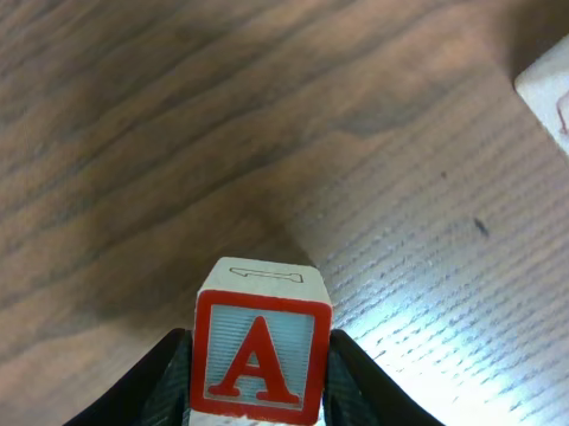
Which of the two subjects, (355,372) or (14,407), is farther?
(14,407)

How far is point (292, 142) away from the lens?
10.9 centimetres

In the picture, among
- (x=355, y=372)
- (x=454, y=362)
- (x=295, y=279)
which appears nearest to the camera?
(x=355, y=372)

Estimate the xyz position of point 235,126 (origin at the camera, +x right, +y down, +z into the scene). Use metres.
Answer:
(-0.014, -0.025, 0.108)

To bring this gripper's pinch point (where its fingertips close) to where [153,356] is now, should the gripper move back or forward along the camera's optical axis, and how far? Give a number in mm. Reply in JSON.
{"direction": "back", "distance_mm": 20}

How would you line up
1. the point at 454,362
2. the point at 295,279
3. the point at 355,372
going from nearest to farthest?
the point at 355,372, the point at 295,279, the point at 454,362

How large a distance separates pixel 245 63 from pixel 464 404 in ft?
0.391

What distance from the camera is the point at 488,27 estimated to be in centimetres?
10.7

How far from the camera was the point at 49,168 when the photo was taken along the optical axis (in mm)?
108

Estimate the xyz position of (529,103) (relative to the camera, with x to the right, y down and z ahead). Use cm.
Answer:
(6.5, -3.0, 10.8)

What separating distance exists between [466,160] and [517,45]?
0.107 ft

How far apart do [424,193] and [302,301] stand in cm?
5.1

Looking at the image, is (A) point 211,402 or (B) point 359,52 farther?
(B) point 359,52

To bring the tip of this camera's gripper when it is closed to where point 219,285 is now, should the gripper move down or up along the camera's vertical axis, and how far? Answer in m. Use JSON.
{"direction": "up", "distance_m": 0.017}

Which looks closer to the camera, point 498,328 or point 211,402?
point 211,402

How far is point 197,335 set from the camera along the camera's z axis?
8.4 cm

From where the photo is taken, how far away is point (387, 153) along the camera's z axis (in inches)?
4.33

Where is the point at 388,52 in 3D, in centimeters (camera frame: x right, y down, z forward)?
(2.8, -4.4, 10.7)

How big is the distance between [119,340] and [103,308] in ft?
0.036

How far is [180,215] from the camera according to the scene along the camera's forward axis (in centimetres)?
11.0

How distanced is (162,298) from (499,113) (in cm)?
10.9

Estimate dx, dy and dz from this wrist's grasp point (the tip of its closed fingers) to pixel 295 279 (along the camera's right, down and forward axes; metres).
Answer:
(0.011, -0.017, 0.003)

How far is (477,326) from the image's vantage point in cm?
11.7

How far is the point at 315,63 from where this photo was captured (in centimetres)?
10.6

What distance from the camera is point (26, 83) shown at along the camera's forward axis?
0.105 m

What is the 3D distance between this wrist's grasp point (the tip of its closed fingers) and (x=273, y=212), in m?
0.038

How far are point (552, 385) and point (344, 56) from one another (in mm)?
114
